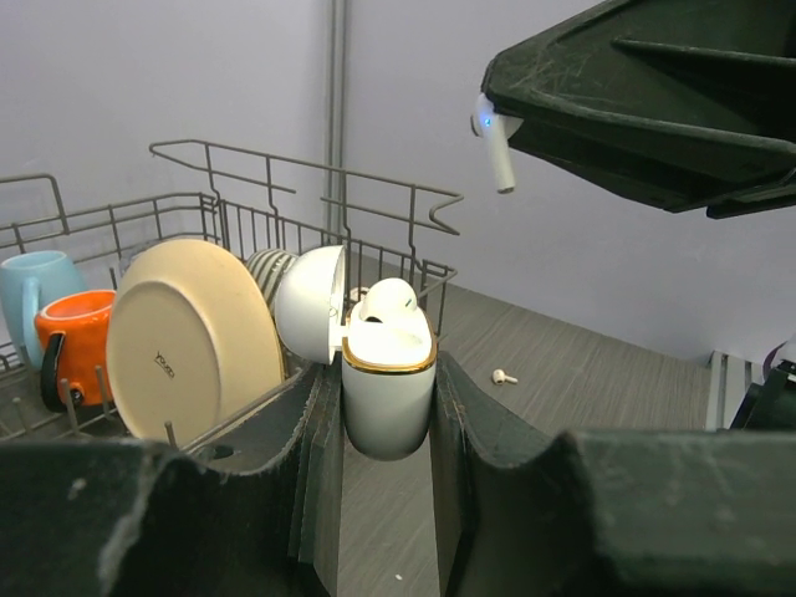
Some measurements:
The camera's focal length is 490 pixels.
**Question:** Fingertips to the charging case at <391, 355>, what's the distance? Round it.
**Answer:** 4 centimetres

